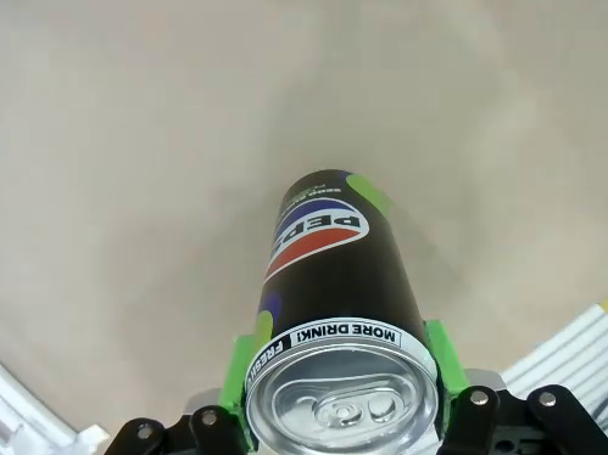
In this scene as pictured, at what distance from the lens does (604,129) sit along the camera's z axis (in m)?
0.229

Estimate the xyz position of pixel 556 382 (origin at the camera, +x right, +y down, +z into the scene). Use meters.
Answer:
(0.323, 0.202, 0.480)

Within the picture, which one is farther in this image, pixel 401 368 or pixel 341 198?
pixel 341 198

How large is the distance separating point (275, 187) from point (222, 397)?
14.7 cm

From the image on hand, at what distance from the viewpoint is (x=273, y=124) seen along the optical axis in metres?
0.234

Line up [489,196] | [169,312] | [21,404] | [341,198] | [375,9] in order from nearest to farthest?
[341,198]
[375,9]
[489,196]
[169,312]
[21,404]

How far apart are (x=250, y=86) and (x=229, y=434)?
17.9cm

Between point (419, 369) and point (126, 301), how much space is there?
22.3 centimetres

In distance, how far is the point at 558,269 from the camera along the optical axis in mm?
265

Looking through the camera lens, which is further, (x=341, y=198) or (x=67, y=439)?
(x=67, y=439)

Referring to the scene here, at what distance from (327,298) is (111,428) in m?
0.308

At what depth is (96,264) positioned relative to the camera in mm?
267

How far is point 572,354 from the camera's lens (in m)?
0.462

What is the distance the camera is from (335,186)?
0.674 ft

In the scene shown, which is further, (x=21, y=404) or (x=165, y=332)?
(x=21, y=404)

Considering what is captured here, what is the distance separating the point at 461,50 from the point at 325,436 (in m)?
0.202

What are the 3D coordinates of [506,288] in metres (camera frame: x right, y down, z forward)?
(0.134, 0.041, 0.270)

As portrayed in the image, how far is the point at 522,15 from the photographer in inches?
8.17

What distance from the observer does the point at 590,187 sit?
24.3 centimetres

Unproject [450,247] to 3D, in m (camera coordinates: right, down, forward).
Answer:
(0.089, 0.012, 0.260)

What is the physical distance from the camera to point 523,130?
232 mm

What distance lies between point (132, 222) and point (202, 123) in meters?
0.076

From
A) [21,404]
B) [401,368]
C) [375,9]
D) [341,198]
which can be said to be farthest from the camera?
[21,404]
